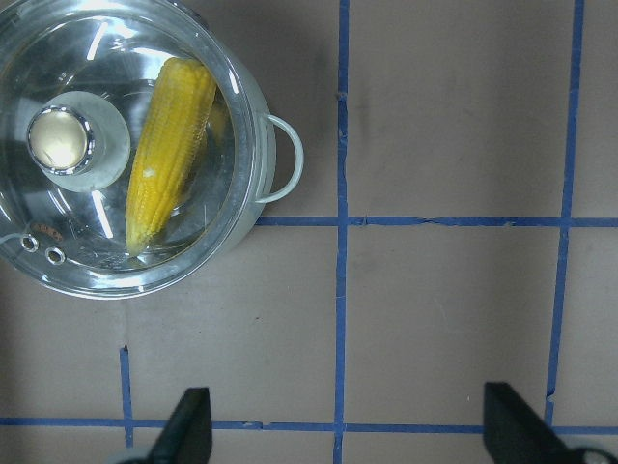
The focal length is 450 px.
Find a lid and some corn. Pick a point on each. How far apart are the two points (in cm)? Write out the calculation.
Lid: at (82, 62), depth ≈ 40.0 cm
Corn: at (185, 87), depth ≈ 37.6 cm
Gap in the image plane ≈ 10.4 cm
Depth gap = 40.0 - 37.6 = 2.4 cm
Straight-line distance = √(gap in the image plane² + depth gap²) = √(10.4² + 2.4²) = 10.7 cm
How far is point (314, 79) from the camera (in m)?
0.463
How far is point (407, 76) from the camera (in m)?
0.460
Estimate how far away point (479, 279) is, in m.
0.485
